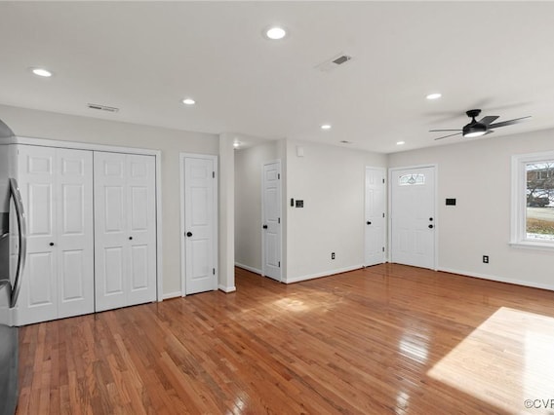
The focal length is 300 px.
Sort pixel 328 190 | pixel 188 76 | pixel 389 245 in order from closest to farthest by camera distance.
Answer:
pixel 188 76 → pixel 328 190 → pixel 389 245

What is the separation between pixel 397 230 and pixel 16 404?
266 inches

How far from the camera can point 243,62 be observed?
2.40 metres

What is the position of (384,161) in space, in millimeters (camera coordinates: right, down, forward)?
(2551, -1102, 7076)

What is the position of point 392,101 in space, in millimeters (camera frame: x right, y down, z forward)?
(1314, -1207, 3400)

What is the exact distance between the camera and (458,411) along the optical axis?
2.04m

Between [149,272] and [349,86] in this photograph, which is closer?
[349,86]

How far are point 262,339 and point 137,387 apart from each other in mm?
1245

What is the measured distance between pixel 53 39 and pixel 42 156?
6.65 feet

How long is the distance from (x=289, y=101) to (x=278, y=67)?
0.89 meters

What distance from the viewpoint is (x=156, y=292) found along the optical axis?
4.32 m

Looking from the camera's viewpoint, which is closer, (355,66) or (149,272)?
(355,66)

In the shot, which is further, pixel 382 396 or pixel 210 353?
pixel 210 353

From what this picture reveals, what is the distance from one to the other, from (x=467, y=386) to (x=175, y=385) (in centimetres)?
228

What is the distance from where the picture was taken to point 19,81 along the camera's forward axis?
2737 millimetres

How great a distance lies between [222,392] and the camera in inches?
88.4

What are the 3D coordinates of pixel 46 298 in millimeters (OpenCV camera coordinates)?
(-2821, 1113, 3571)

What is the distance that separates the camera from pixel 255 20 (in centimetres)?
187

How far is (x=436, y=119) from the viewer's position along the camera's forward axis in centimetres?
414

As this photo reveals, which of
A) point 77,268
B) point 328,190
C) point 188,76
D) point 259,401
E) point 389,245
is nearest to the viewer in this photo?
point 259,401

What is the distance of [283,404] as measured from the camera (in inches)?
82.8

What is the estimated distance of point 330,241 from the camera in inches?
233

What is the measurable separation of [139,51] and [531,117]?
175 inches
